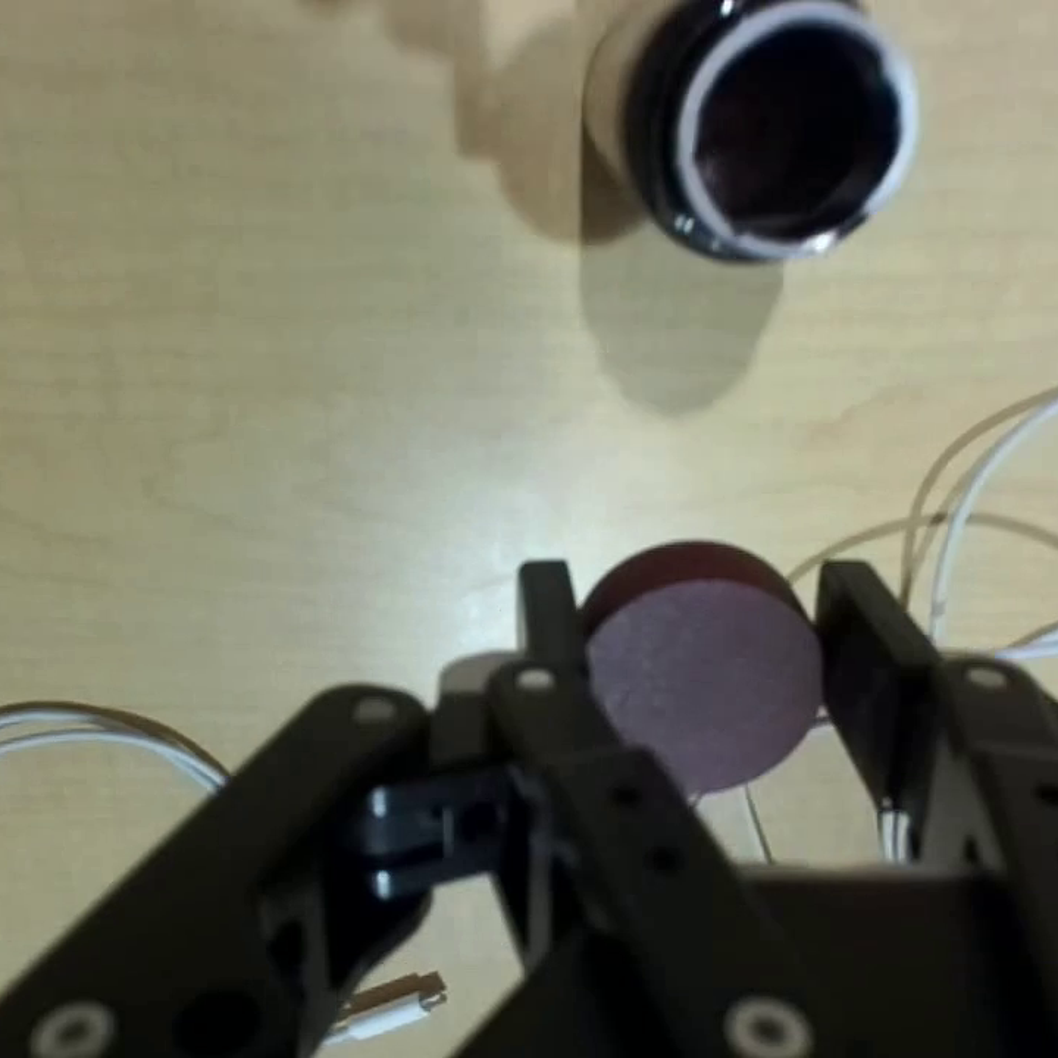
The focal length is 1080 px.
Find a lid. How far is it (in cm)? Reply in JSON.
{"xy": [703, 688], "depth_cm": 16.4}
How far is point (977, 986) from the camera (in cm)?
8.4
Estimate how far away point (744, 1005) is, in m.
0.071
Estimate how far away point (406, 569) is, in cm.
29.0
